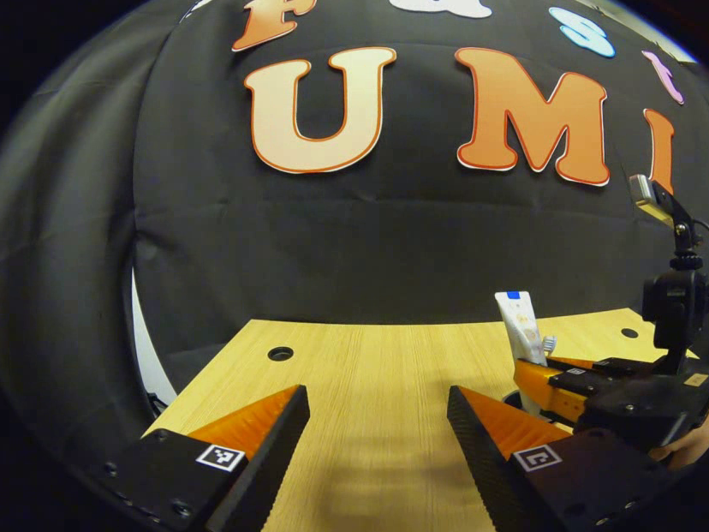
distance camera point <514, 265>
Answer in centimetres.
51.7 cm

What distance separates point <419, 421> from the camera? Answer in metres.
0.339 m

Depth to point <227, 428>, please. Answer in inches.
3.5 in

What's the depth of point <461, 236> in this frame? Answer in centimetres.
51.2 cm

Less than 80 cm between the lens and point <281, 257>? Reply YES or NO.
YES

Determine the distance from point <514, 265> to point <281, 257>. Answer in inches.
19.9 in

